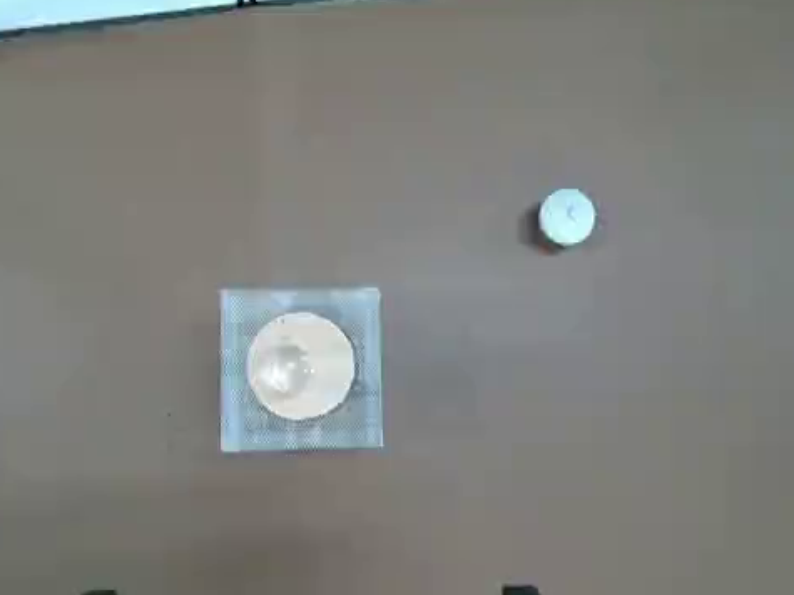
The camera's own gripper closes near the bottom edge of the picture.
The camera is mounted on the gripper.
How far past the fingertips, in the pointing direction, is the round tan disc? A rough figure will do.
Roughly 347 millimeters.
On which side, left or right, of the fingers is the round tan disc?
Left.
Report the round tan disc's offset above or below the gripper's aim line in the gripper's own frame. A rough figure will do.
20 millimeters up.
